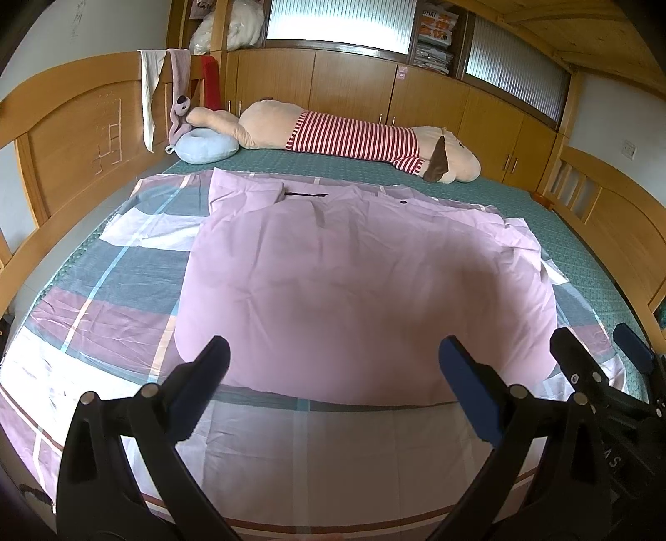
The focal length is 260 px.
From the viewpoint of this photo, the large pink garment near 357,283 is 10.5 inches away.
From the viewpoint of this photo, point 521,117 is 37.2 inches away.
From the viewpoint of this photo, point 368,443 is 9.4 inches away.
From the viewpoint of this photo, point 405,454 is 9.0 inches away.
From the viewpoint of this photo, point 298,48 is 35.0 inches away.
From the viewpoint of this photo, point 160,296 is 13.8 inches away.
